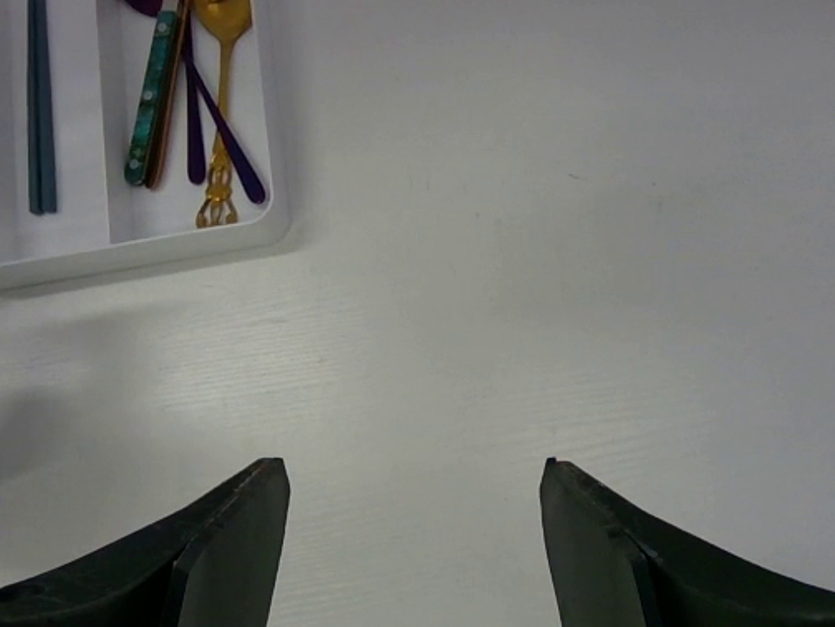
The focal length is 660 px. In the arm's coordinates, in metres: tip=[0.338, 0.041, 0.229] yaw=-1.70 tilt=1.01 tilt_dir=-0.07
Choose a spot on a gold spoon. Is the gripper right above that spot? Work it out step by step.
Gold spoon: pixel (214, 15)
Going straight down, the gripper lands at: (452, 477)
Offset right in the picture ≈ -0.148 m
Offset up in the picture ≈ 0.289 m
Picture right, in the arm's axes = (cos(yaw), sin(yaw)) = (cos(-1.70), sin(-1.70)) = (-0.129, -0.992)
Picture up, in the arm's axes = (-sin(yaw), cos(yaw)) = (0.992, -0.129)
Move = offset right × picture right + offset up × picture up = -0.148 × (-0.129, -0.992) + 0.289 × (0.992, -0.129) = (0.306, 0.110) m
New position = tip + move = (0.338, 0.041) + (0.306, 0.110) = (0.644, 0.151) m
Distance to move = √(0.306² + 0.110²) = 0.325 m
Lined up (within 0.02 m)? 0.325 ≥ 0.02, so no
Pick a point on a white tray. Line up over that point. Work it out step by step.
White tray: pixel (111, 226)
Going straight down, the gripper lands at: (452, 477)
Offset right in the picture ≈ -0.202 m
Offset up in the picture ≈ 0.148 m
Picture right, in the arm's axes = (cos(yaw), sin(yaw)) = (cos(-1.70), sin(-1.70)) = (-0.129, -0.992)
Picture up, in the arm's axes = (-sin(yaw), cos(yaw)) = (0.992, -0.129)
Move = offset right × picture right + offset up × picture up = -0.202 × (-0.129, -0.992) + 0.148 × (0.992, -0.129) = (0.173, 0.181) m
New position = tip + move = (0.338, 0.041) + (0.173, 0.181) = (0.511, 0.222) m
Distance to move = √(0.173² + 0.181²) = 0.250 m
Lined up to begin with (within 0.02 m)? 0.250 ≥ 0.02, so no
